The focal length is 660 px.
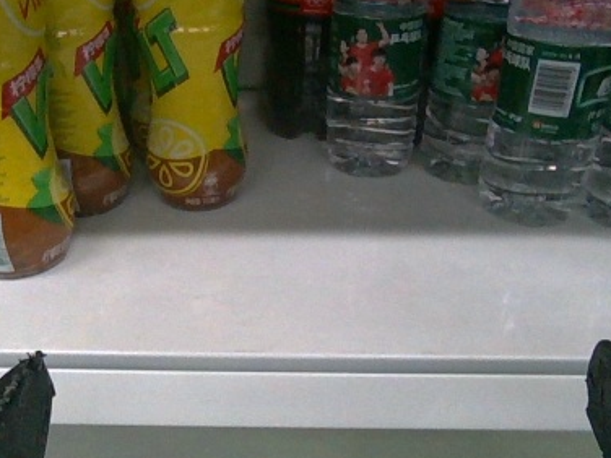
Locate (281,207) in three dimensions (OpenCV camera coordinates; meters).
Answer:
(-0.016, -0.014, 0.442)

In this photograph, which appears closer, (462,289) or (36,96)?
(36,96)

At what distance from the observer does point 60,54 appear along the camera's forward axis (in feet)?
1.17

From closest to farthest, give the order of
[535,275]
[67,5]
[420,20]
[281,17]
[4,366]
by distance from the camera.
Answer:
[4,366] → [67,5] → [535,275] → [420,20] → [281,17]

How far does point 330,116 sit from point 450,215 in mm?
114

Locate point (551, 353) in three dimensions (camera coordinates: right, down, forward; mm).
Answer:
(118, 60, 324)

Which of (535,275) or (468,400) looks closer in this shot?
(468,400)

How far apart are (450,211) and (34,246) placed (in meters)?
0.26

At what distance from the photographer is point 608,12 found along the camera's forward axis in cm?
36.5

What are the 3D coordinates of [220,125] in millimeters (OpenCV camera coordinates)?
(-53, -64, 405)

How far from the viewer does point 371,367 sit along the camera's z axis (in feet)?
1.04

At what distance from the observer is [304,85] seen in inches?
20.01

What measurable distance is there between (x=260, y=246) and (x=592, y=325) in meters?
0.18

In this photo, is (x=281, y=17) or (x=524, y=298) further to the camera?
(x=281, y=17)

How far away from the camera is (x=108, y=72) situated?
1.268 feet

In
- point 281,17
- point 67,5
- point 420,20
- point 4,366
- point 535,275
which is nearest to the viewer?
point 4,366

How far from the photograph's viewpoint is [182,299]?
34.7 cm

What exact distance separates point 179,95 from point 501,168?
0.20 m

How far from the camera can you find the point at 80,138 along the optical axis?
0.39 meters

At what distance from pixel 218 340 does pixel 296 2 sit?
0.27 metres

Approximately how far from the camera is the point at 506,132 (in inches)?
16.15

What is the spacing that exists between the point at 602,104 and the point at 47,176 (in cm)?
31.5

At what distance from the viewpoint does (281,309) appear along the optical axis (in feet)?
1.13
